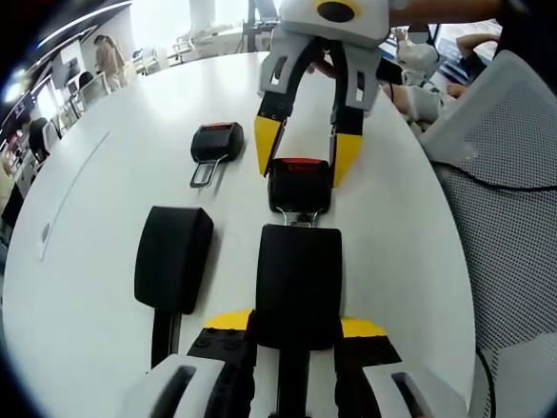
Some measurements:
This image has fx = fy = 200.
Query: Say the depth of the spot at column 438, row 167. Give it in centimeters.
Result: 20.2 cm or so.
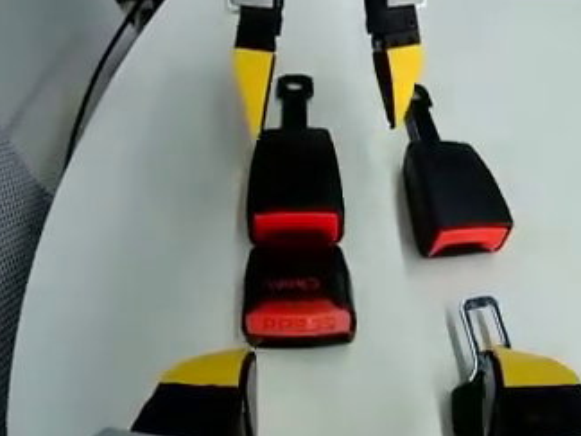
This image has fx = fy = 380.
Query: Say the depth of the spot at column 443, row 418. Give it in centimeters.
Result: 15.2 cm or so.
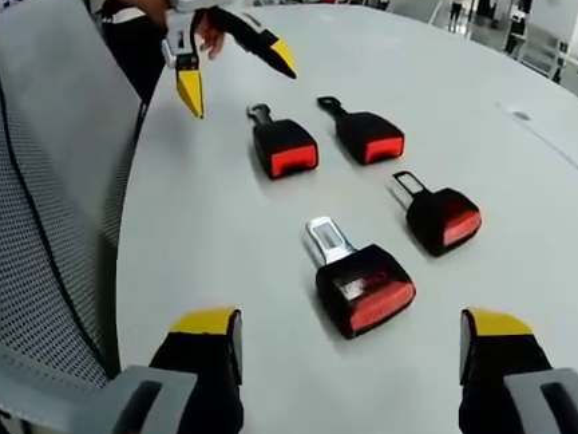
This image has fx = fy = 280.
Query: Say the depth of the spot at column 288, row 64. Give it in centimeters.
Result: 25.8 cm or so.
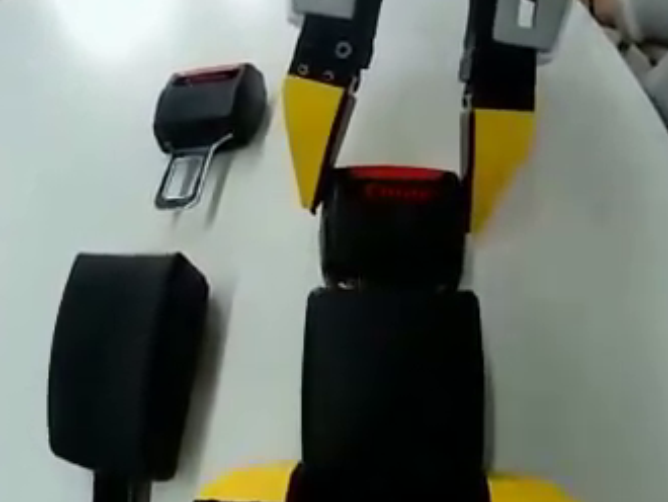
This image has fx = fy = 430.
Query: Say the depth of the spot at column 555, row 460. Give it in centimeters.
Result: 11.6 cm or so.
